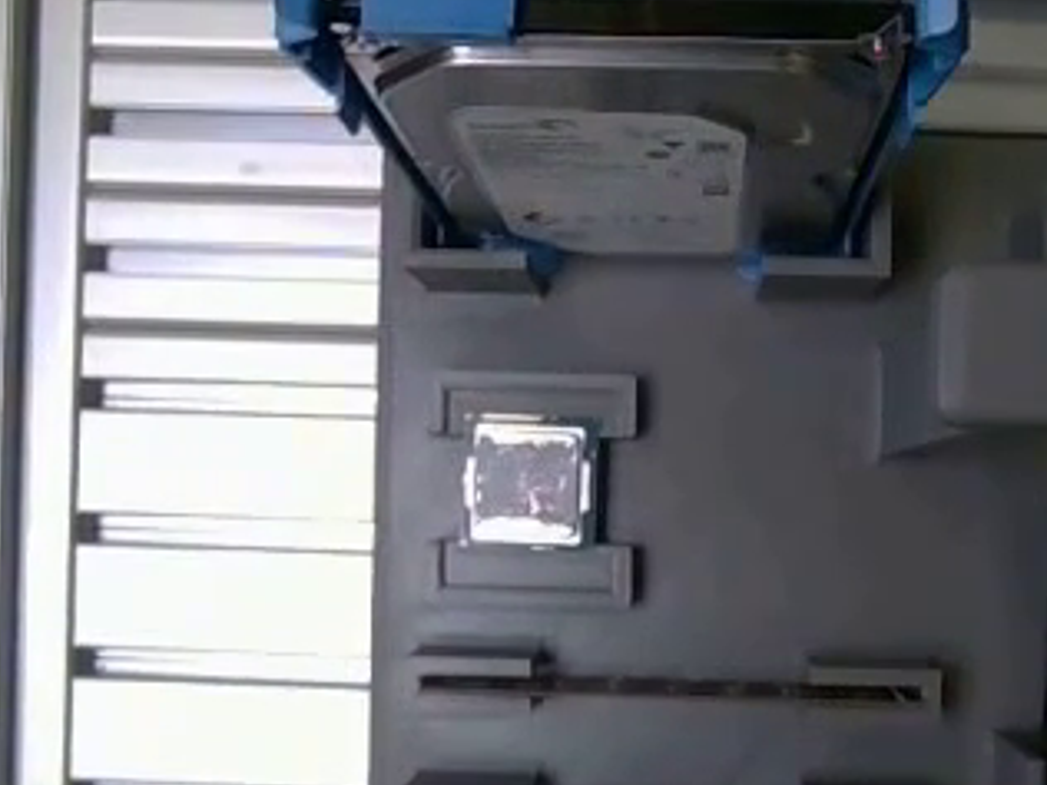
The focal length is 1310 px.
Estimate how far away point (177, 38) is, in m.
0.379
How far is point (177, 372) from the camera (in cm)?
37.9
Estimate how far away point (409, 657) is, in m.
0.351
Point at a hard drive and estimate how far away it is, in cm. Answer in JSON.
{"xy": [601, 107], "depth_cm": 24.7}
